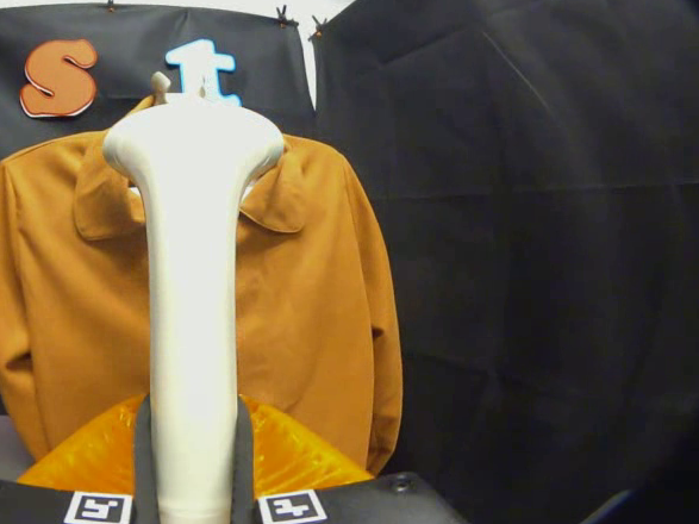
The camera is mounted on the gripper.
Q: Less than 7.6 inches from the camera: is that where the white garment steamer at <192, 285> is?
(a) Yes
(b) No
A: a
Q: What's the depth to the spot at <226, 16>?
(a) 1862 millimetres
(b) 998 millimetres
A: b
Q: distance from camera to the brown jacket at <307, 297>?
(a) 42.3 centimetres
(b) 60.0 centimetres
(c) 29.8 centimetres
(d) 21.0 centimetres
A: a
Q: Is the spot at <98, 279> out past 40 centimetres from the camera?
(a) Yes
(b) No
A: b
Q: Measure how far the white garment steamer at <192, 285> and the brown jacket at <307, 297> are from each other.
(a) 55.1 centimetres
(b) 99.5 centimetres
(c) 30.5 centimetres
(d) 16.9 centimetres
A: c
